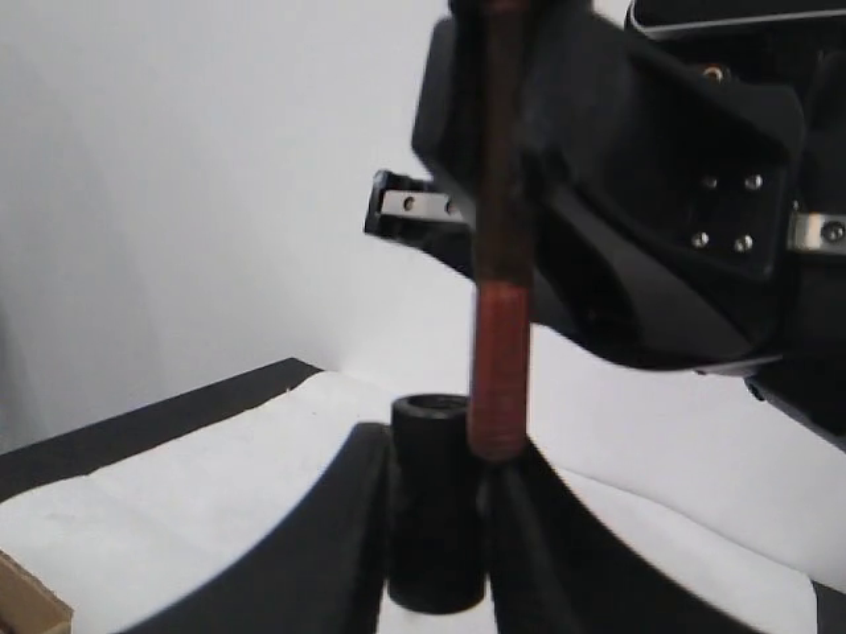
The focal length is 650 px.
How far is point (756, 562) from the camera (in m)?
0.651
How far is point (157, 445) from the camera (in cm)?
63.7
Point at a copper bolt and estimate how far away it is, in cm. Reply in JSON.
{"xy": [501, 264], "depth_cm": 9.3}
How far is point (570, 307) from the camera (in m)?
0.144
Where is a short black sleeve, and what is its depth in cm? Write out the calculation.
Location: (435, 513)
Opposite edges: (393, 503), (477, 505)
Apparent span = sqrt((477 - 393)^2 + (505 - 503)^2) = 84 px
True span ≈ 1.3 cm
Distance from the camera = focal length * true span / apparent span = 650 * 1.3 / 84 = 10.1 cm
